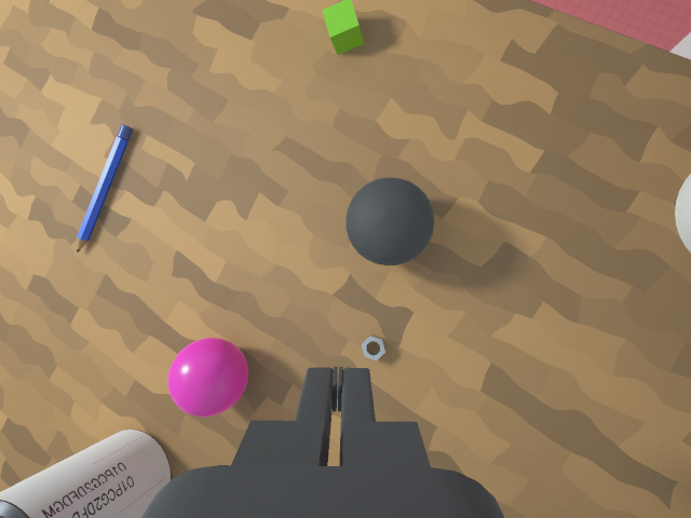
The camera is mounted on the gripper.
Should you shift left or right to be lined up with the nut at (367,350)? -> right
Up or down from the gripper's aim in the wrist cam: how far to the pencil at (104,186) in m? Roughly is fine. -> up by 0.08
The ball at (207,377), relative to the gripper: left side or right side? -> left
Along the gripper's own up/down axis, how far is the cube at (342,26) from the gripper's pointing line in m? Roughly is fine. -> up by 0.20
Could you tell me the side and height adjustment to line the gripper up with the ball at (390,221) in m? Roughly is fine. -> right by 0.03, then up by 0.06
